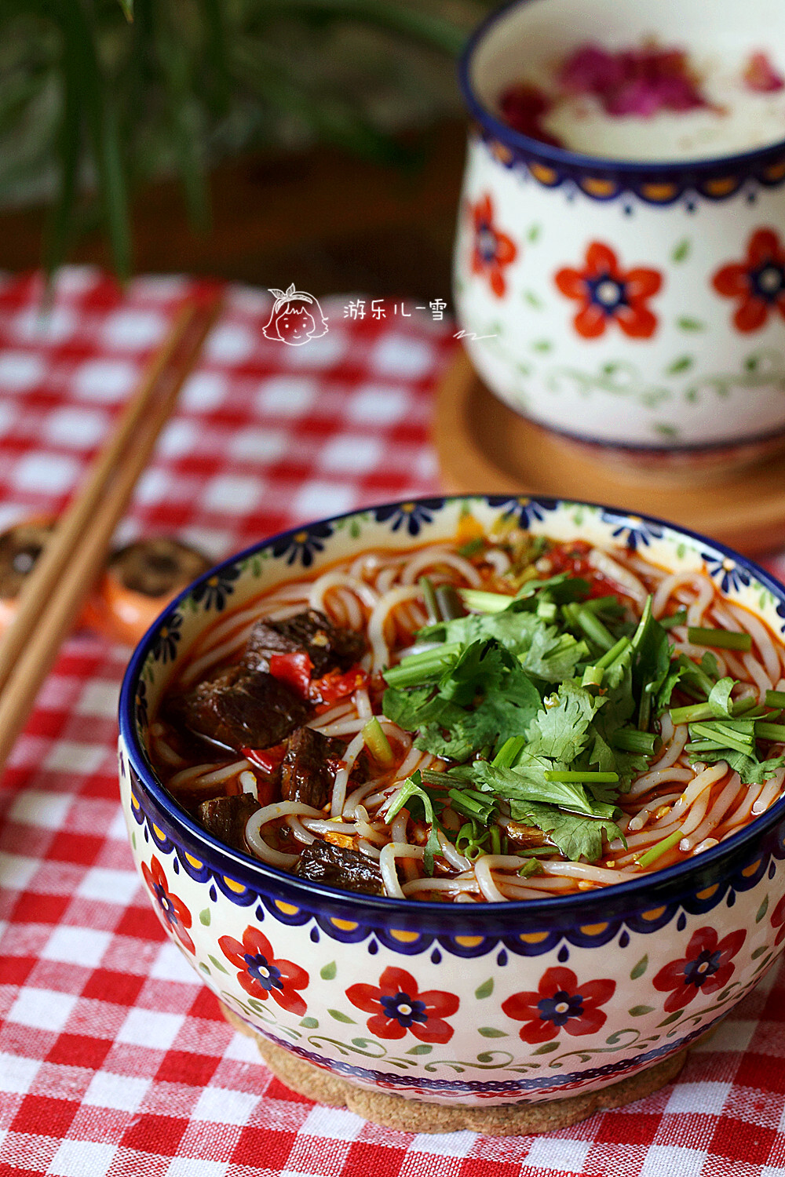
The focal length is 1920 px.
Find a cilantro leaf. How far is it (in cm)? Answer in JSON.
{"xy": [532, 783], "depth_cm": 44.8}
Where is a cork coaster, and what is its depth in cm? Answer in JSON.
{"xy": [454, 1113], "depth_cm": 46.2}
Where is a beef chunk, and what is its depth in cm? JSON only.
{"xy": [240, 708], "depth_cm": 48.4}
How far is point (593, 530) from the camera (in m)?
0.531
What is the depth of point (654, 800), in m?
0.457
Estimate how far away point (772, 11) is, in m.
0.674
